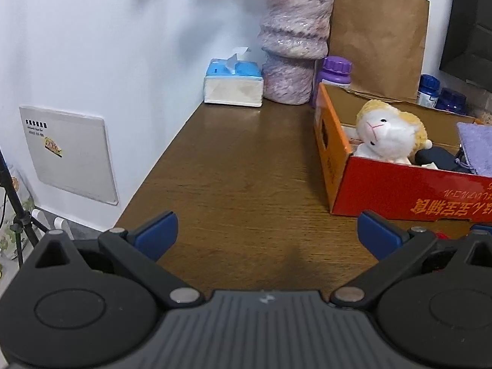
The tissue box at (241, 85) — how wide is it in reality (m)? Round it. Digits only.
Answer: 0.10
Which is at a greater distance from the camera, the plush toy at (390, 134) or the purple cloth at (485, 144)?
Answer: purple cloth
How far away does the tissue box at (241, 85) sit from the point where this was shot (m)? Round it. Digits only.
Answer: 0.47
